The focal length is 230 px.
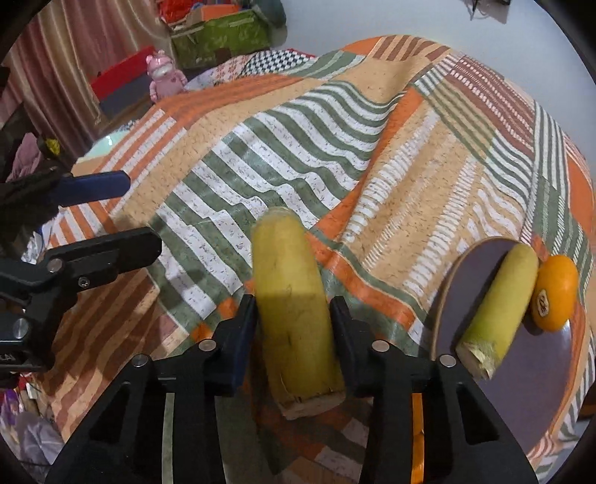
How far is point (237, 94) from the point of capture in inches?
8.21

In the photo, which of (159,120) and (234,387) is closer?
(234,387)

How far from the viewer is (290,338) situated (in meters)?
0.090

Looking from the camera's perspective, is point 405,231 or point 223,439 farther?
point 405,231

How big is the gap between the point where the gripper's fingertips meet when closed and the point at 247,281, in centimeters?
3.6

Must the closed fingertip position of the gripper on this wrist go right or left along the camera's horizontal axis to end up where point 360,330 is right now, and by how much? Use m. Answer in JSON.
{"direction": "right", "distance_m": 0.027}

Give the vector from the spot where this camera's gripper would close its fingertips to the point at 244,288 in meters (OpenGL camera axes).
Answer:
(-0.031, 0.010, -0.014)

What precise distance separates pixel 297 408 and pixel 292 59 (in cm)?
76.5

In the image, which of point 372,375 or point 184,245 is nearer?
point 372,375

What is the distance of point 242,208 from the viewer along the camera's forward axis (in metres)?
0.155

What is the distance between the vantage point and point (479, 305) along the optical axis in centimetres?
11.3

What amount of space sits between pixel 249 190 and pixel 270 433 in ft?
0.561

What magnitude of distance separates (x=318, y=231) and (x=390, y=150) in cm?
8.4

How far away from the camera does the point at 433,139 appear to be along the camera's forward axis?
172 mm

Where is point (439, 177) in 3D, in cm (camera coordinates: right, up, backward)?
(13.0, 6.1, -16.6)

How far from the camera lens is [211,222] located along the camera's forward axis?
5.83 inches

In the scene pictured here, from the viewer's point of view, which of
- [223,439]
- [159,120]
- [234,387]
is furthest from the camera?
[159,120]

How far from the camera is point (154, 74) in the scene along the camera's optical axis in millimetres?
480

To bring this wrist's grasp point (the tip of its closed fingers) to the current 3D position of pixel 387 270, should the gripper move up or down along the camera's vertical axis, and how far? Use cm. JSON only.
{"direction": "up", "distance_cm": 2.2}

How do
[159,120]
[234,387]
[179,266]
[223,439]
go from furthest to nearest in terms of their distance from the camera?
[159,120] → [179,266] → [223,439] → [234,387]

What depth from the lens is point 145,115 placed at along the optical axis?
17.9 centimetres

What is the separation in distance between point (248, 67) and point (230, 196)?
0.683m

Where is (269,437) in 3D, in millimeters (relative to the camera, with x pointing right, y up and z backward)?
(-12, -107, -96)

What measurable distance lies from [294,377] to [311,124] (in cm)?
20.3

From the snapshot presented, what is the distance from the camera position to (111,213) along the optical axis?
0.553 ft

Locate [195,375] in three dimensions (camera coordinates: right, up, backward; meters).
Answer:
(-0.031, -0.041, -0.061)

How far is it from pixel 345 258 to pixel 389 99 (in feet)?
0.684
